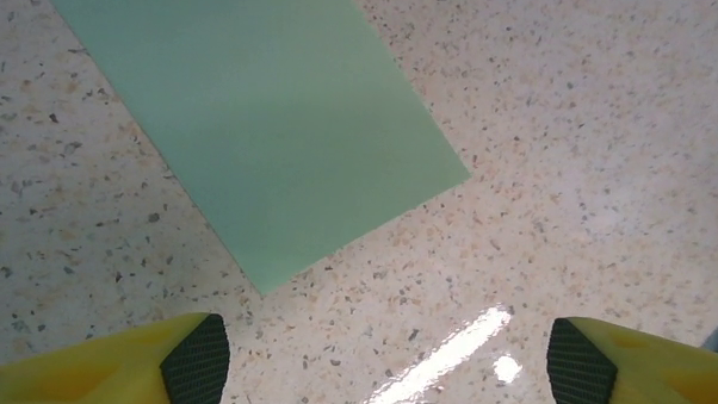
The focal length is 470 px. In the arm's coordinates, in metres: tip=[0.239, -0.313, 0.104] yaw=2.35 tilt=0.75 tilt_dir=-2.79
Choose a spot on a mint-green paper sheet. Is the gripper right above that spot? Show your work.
Mint-green paper sheet: pixel (229, 37)
Where the gripper would land: (302, 301)
Gap right in the picture ≈ -0.033 m
Gap up in the picture ≈ 0.103 m
Picture right, in the arm's axes = (cos(yaw), sin(yaw)) = (cos(2.35), sin(2.35)) = (-0.703, 0.711)
Picture up, in the arm's axes = (-sin(yaw), cos(yaw)) = (-0.711, -0.703)
Move = gap right × picture right + gap up × picture up = -0.033 × (-0.703, 0.711) + 0.103 × (-0.711, -0.703) = (-0.050, -0.096) m
New position = tip + move = (0.239, -0.313) + (-0.050, -0.096) = (0.189, -0.409) m
Distance to move = √((-0.050)² + (-0.096)²) = 0.108 m
Lined up (within 0.02 m)? 0.108 ≥ 0.02, so no
